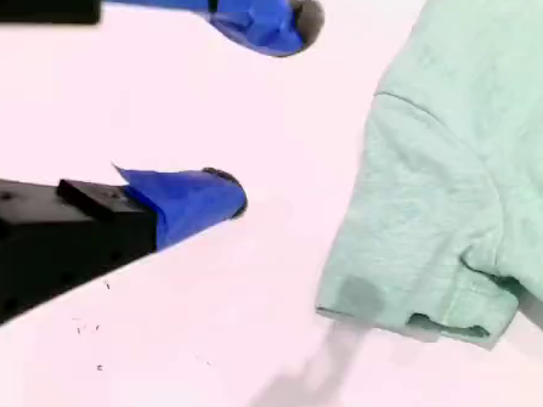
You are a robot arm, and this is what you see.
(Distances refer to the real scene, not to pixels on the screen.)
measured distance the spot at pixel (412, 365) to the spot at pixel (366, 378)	1.6cm.
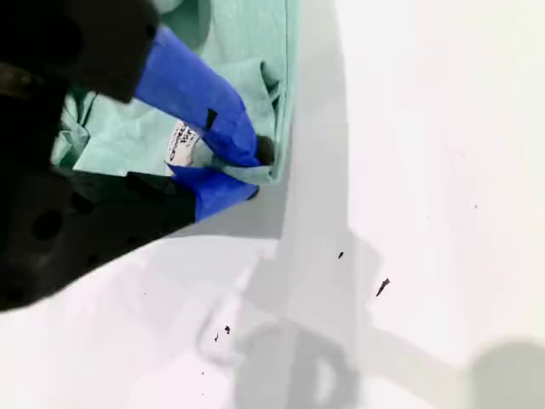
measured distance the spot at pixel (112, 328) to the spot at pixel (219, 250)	9.1cm.
